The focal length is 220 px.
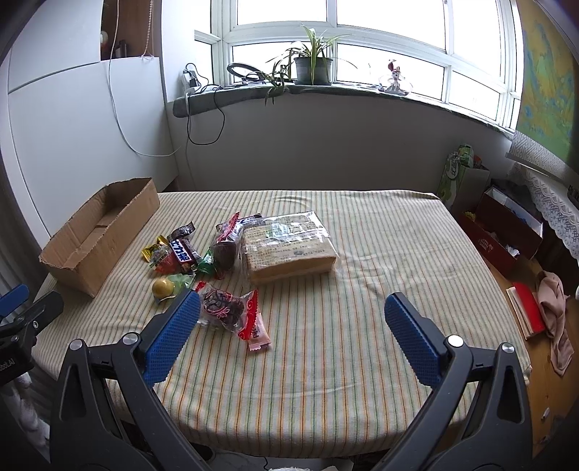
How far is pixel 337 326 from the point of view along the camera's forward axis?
0.214 m

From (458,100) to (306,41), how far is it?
46.55 inches

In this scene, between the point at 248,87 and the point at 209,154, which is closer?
the point at 248,87

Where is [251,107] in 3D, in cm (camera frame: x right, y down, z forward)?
(-13.3, -41.2, 66.8)

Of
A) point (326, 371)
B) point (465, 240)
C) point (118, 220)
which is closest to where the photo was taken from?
point (326, 371)

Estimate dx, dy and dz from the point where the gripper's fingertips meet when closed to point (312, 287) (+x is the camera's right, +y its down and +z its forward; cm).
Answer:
(2.4, 3.3, 12.8)

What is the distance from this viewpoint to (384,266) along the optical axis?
0.904ft

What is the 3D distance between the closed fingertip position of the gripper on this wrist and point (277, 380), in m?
0.110

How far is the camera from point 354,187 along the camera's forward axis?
82.6cm

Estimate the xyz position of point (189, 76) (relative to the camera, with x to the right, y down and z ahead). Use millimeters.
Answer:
(-426, -637, 704)

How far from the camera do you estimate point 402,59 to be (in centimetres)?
103.8

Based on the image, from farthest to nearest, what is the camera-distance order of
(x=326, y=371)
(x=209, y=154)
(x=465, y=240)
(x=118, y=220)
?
(x=209, y=154), (x=465, y=240), (x=118, y=220), (x=326, y=371)

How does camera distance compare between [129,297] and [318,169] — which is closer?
[129,297]

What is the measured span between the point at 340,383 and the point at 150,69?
0.939 m

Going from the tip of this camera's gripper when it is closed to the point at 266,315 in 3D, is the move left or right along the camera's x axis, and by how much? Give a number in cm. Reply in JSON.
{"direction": "left", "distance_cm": 2.7}

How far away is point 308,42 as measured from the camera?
1044mm

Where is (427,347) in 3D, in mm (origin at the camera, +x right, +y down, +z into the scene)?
(49, 43, 61)

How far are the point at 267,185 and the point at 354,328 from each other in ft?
2.299

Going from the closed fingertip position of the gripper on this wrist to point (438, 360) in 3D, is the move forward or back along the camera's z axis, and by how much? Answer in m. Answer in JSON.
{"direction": "back", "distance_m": 0.076}

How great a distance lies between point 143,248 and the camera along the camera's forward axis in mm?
309

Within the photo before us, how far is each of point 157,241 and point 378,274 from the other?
330 mm

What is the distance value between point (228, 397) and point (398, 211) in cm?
38.1

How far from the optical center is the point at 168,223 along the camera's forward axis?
36.0cm

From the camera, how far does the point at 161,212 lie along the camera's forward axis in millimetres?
391

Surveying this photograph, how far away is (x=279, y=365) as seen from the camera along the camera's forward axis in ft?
0.597

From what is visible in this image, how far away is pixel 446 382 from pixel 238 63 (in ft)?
4.700
